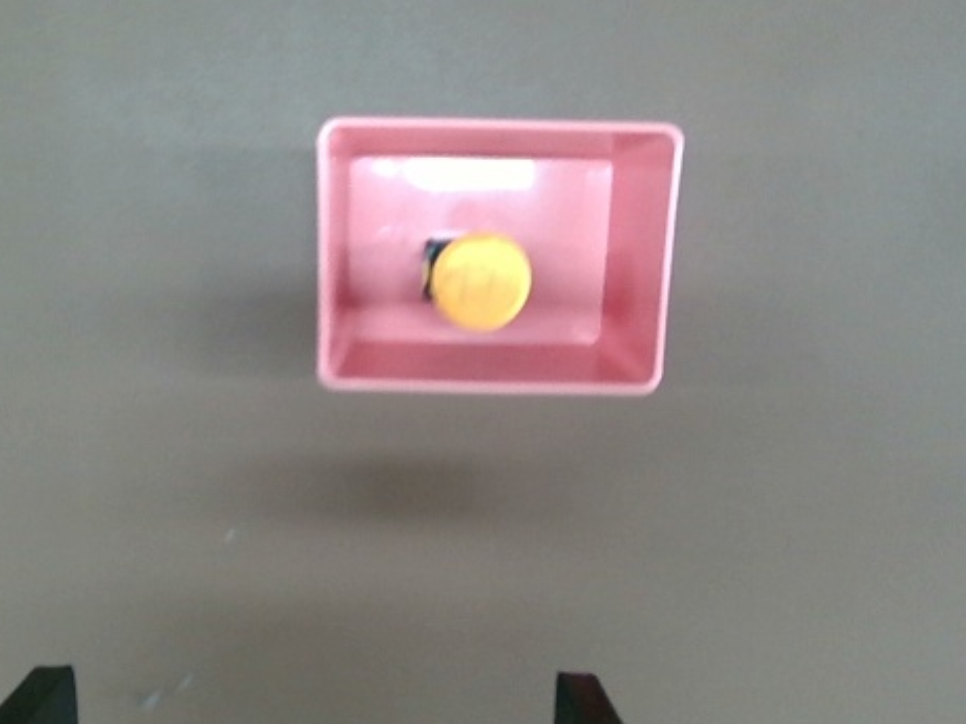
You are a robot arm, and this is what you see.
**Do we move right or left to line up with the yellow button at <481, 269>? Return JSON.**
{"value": "right"}

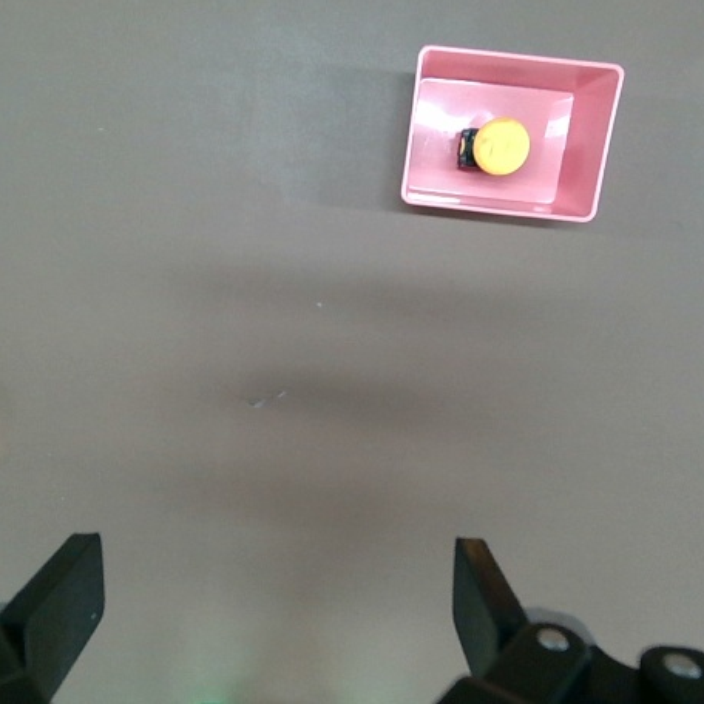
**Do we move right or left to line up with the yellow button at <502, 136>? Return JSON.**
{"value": "right"}

